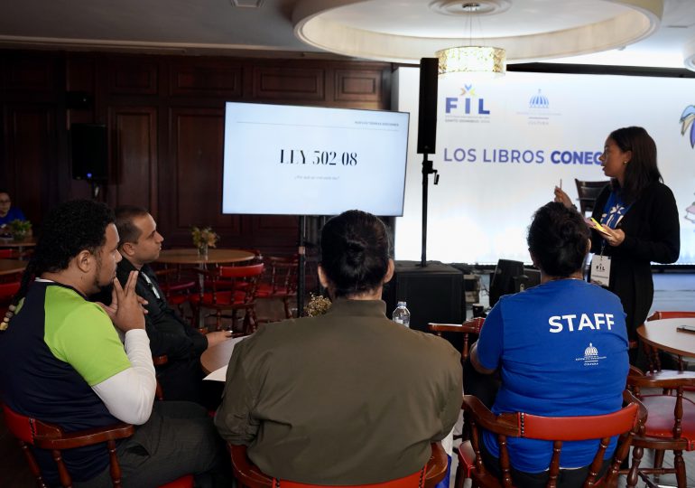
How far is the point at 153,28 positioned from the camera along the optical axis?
7.21m

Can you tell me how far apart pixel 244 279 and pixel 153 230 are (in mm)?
2964

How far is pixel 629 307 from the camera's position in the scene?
325cm

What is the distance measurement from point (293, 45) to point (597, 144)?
414 cm

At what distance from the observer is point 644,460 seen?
11.3 feet

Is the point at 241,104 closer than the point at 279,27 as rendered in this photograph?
Yes

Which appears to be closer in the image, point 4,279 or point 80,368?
point 80,368

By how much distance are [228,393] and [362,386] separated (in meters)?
0.34

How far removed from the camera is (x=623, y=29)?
20.5 ft

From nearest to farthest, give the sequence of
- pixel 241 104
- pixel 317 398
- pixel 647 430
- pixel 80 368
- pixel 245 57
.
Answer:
pixel 317 398 → pixel 80 368 → pixel 647 430 → pixel 241 104 → pixel 245 57

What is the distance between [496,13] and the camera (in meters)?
6.35

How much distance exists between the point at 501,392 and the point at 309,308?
76 cm

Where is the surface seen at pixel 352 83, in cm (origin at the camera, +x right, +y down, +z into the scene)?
(6, -209, 832)

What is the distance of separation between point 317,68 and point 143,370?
6941 mm

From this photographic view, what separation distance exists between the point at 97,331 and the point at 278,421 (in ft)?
2.05

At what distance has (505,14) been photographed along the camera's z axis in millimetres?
6410

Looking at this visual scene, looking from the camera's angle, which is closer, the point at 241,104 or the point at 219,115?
the point at 241,104

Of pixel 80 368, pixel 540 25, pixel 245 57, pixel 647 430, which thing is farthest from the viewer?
pixel 245 57

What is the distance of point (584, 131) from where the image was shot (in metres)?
8.34

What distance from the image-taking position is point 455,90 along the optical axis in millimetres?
8164

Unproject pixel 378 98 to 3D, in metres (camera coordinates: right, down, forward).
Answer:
(0.41, -1.91, 8.36)

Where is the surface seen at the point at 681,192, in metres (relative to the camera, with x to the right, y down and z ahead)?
(4.51, -0.70, 8.59)

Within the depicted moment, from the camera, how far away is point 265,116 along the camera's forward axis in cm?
449
